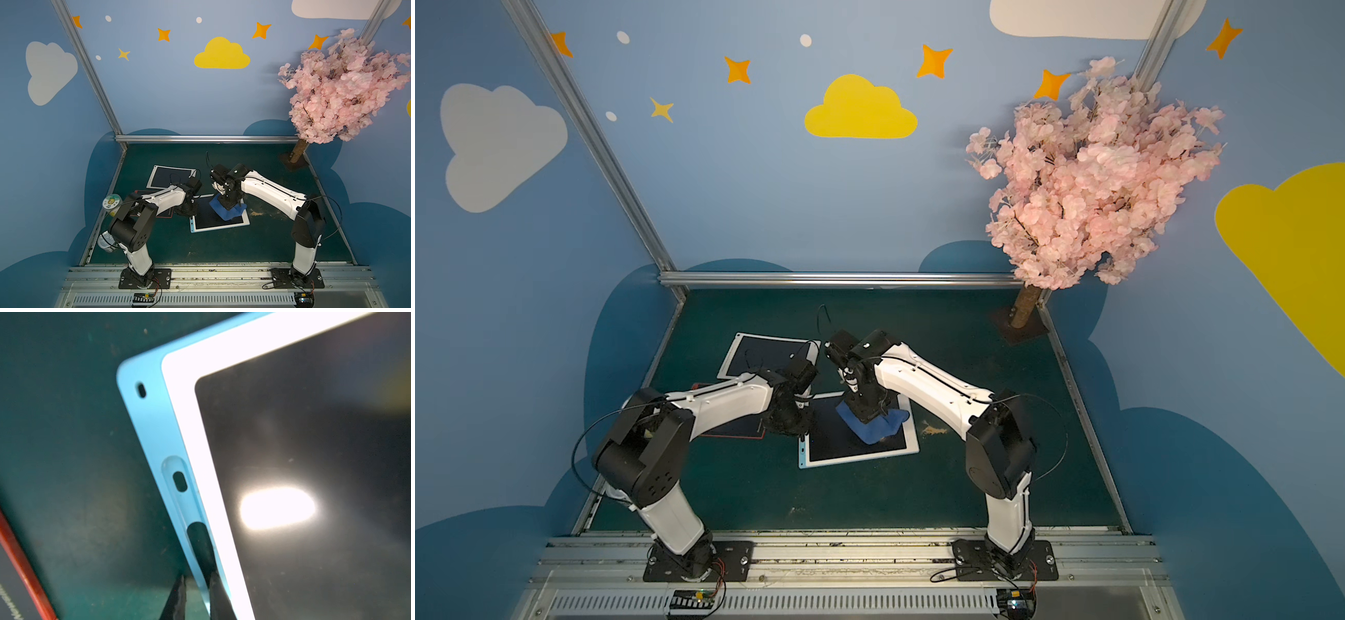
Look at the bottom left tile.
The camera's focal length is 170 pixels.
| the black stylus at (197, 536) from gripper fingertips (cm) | 3 |
